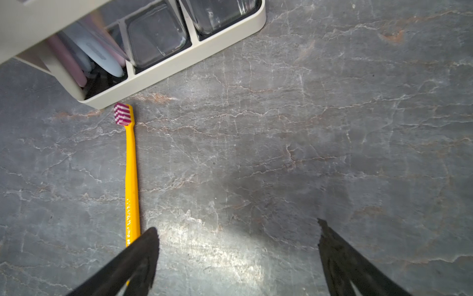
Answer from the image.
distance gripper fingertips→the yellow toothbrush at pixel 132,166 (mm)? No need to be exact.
141
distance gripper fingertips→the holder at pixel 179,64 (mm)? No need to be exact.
169
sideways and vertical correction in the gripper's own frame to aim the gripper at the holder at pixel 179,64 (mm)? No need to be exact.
65 to the left and 80 up
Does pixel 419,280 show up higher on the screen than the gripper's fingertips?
no
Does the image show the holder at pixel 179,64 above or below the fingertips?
above
